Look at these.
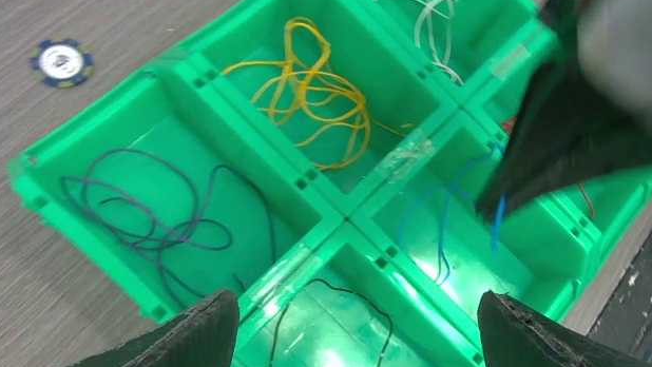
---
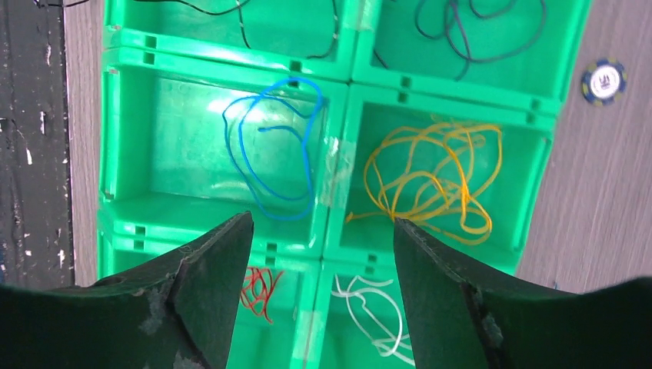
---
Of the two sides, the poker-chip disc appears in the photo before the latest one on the left.
